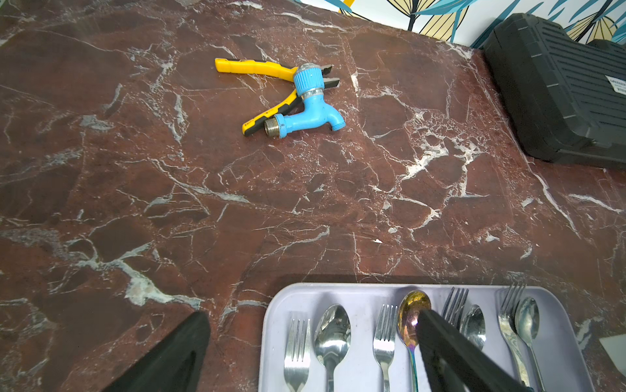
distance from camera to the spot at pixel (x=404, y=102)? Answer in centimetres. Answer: approximately 37.2 cm
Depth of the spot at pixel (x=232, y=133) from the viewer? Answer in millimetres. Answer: approximately 278 mm
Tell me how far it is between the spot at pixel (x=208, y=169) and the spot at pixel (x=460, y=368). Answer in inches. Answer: approximately 10.3 in
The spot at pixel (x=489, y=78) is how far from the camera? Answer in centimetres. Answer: approximately 46.0 cm
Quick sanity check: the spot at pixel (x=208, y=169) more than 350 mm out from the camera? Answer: nope
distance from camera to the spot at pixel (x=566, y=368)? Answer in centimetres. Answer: approximately 26.7 cm
